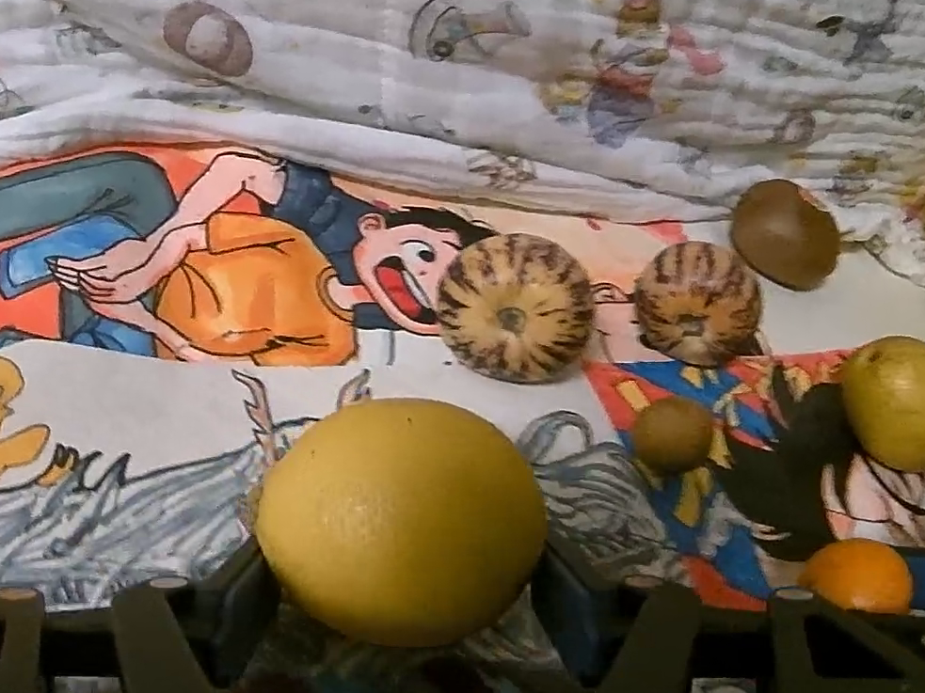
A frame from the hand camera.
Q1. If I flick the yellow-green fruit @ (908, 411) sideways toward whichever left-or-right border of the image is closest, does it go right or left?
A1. right

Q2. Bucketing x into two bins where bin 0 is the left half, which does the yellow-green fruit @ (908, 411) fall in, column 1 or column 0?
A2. column 1

